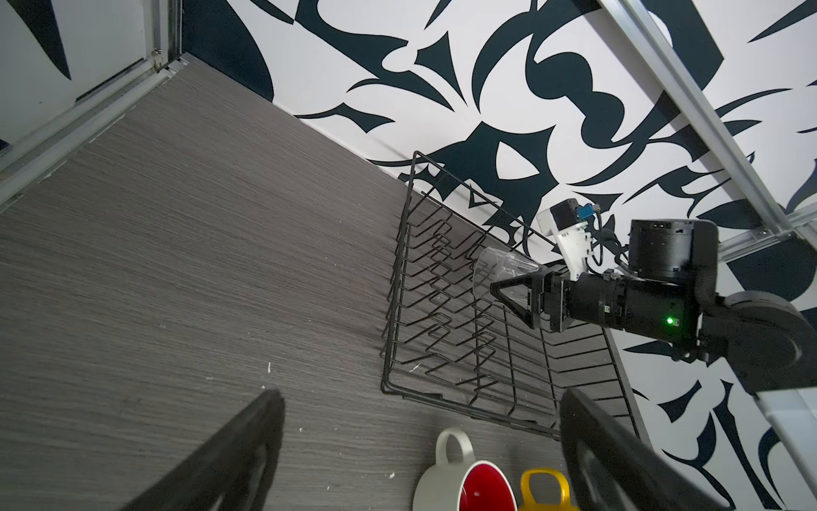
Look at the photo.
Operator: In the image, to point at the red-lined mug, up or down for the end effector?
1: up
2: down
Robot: 2
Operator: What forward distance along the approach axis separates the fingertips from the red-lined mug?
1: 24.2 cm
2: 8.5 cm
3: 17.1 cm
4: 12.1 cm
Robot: 2
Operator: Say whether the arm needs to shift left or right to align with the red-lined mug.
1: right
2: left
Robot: 1
